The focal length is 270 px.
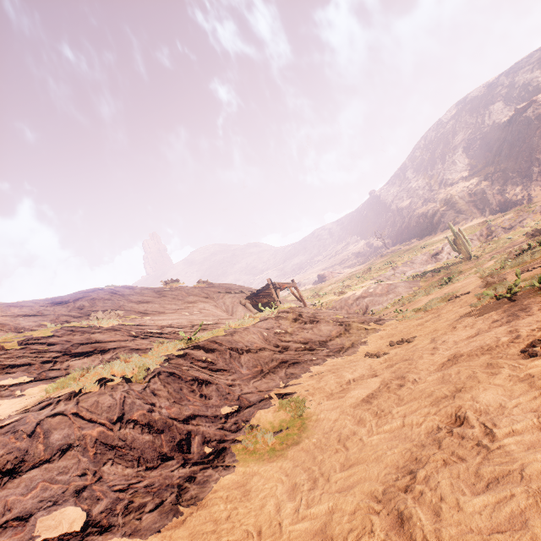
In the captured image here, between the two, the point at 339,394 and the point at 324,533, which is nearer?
the point at 324,533

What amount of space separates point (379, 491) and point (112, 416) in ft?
12.8

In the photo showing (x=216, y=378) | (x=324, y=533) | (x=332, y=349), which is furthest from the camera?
(x=332, y=349)

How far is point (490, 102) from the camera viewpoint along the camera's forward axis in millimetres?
71125

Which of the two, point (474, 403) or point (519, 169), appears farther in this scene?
point (519, 169)

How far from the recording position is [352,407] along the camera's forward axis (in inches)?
176

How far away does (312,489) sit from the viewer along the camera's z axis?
2.91 metres

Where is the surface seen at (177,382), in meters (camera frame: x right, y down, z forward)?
(-1.87, 2.25, 5.43)

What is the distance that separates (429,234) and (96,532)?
218ft

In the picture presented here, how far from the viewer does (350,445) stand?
3.44m

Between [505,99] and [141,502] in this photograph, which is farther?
[505,99]

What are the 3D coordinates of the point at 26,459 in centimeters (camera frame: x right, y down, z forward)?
(-316, 245, 351)

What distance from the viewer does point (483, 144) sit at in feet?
220

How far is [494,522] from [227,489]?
2782mm

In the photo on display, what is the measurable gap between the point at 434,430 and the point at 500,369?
1394mm

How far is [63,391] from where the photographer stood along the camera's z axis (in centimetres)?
470

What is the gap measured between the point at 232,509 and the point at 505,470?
106 inches

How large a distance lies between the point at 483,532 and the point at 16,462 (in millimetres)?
4971

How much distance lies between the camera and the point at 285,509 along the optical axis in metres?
2.75

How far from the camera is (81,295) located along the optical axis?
44.4 feet

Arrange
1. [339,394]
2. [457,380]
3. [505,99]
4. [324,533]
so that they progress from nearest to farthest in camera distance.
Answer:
[324,533] → [457,380] → [339,394] → [505,99]

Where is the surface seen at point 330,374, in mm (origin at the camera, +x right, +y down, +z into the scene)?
(1349, 2362, 6121)

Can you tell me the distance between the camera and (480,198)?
51.4 meters
